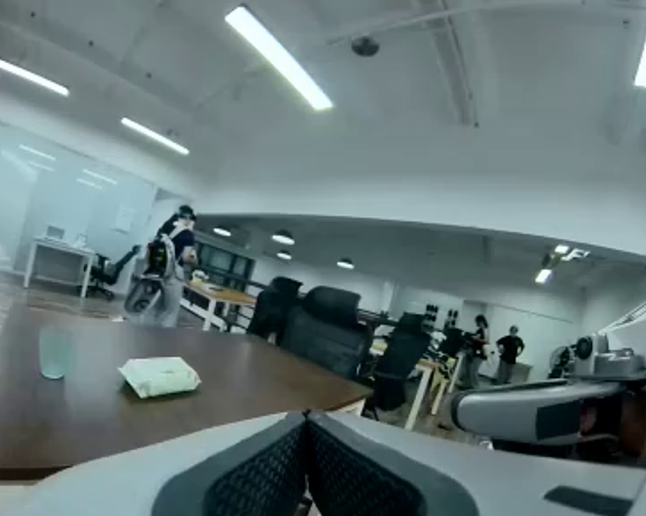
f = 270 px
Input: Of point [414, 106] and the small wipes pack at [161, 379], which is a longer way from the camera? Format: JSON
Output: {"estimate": "point [414, 106]"}
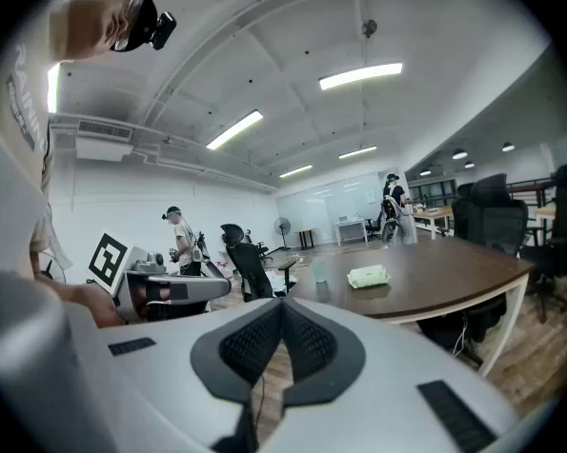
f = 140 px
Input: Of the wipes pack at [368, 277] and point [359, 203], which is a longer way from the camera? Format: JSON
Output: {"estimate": "point [359, 203]"}
